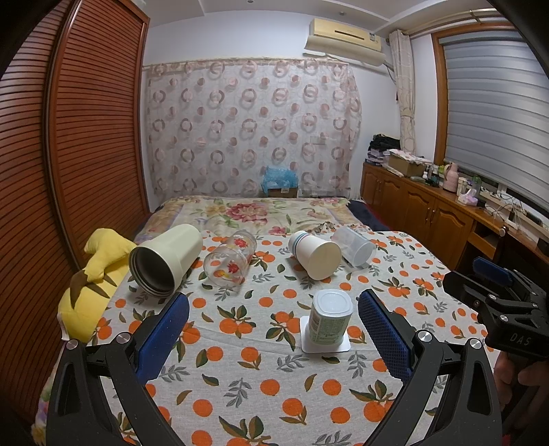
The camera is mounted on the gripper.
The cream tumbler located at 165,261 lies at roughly 26.0 cm from the camera.
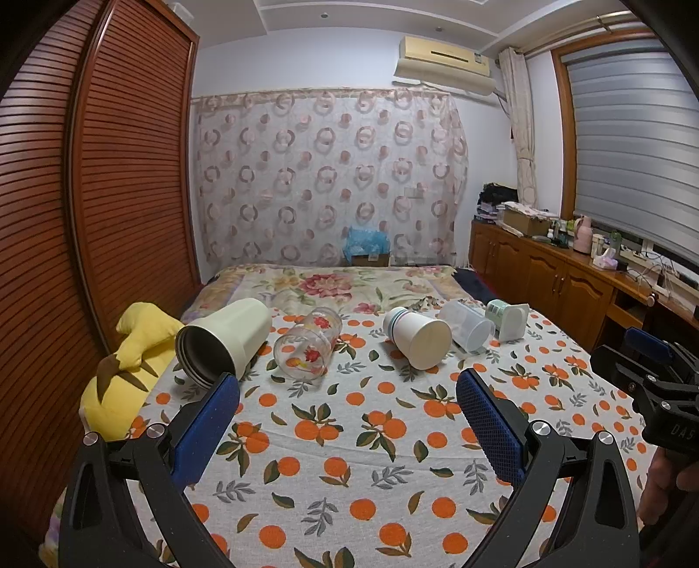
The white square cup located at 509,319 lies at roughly 38.0 cm from the camera.
